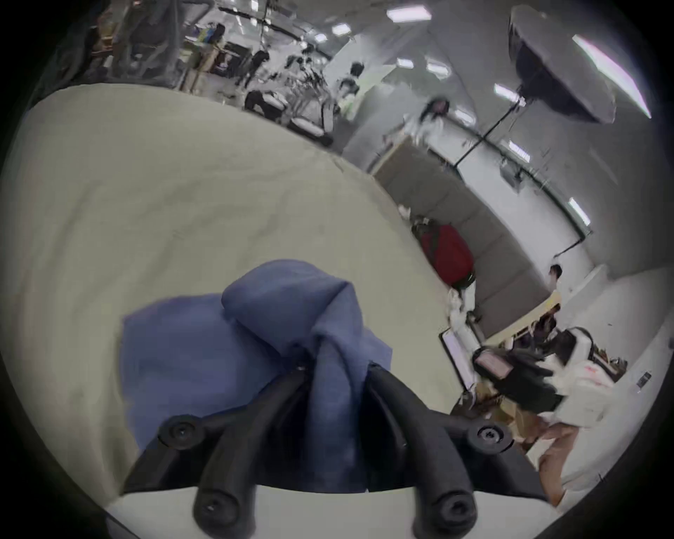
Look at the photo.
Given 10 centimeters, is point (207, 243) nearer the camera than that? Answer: No.
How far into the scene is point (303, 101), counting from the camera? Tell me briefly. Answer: Roughly 272.3 centimeters.
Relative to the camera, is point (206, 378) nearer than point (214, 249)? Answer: Yes.
